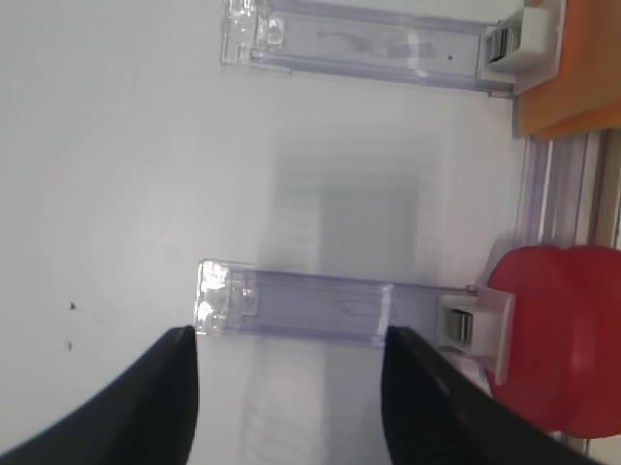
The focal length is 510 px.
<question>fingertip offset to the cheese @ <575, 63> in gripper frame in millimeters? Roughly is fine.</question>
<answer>Seen from the gripper's frame, the fingertips reach the cheese @ <575, 63> by moving 122 millimetres right, 55 millimetres up and 125 millimetres forward.</answer>
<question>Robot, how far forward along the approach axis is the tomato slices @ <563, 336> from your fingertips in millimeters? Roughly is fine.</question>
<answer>Looking down the gripper's axis, the fingertips are behind the tomato slices @ <563, 336> by 65 millimetres.</answer>
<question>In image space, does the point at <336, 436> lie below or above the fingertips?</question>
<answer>In the photo, the point at <336, 436> is below the fingertips.</answer>
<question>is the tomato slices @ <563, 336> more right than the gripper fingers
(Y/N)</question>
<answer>Y</answer>
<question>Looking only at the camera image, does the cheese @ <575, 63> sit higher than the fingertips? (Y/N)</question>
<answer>Y.</answer>
